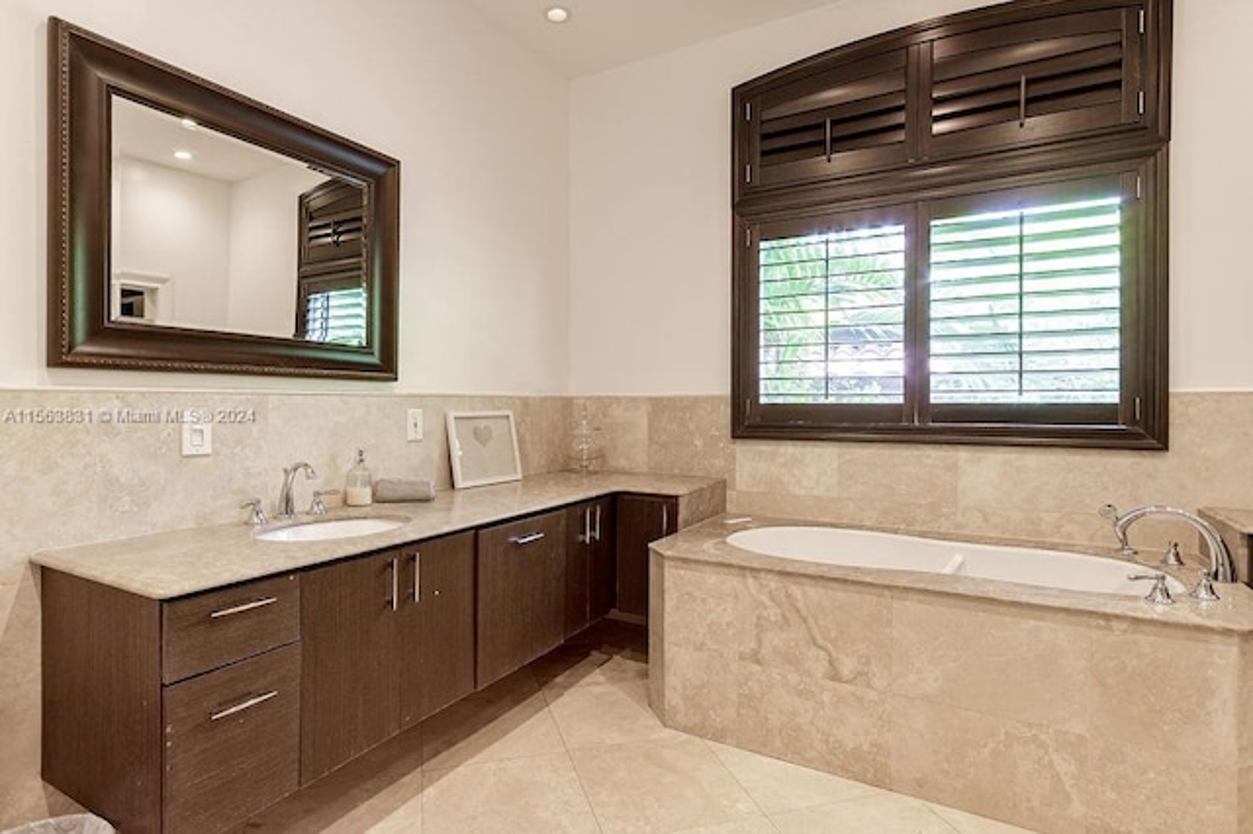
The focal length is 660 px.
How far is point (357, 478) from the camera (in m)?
2.391
